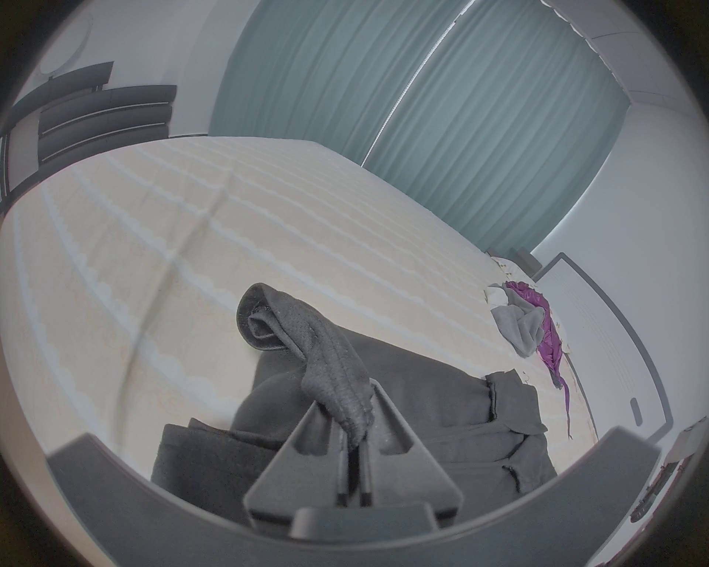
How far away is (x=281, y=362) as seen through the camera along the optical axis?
0.14 m

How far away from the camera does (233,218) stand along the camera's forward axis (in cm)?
23.0

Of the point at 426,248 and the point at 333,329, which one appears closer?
the point at 333,329

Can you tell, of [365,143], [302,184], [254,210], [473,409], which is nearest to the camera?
[473,409]

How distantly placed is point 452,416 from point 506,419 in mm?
113

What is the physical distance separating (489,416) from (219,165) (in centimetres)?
63.8

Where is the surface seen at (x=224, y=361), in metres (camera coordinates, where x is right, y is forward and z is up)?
(-0.100, 0.124, -0.060)

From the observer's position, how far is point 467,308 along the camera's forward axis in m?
0.39

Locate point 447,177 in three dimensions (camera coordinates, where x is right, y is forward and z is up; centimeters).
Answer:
(71.9, 126.4, 81.7)

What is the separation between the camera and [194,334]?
123 mm

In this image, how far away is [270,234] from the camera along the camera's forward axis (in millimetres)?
246

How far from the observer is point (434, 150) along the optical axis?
117.2 centimetres

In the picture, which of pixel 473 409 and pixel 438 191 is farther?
pixel 438 191

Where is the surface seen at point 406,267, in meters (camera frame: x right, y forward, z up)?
(0.104, 0.373, 0.032)

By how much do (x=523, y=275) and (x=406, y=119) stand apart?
1344mm

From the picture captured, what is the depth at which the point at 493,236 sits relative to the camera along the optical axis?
142.7 cm

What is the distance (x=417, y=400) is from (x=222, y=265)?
244 millimetres

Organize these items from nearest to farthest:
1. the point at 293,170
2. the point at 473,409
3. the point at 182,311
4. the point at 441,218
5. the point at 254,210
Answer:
the point at 182,311, the point at 473,409, the point at 254,210, the point at 293,170, the point at 441,218

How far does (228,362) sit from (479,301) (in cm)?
55.6

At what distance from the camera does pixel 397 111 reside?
1064 millimetres

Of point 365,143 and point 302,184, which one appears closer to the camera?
point 302,184

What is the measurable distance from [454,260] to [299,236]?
53.9 centimetres

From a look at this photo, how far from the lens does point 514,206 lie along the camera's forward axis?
122.6 cm
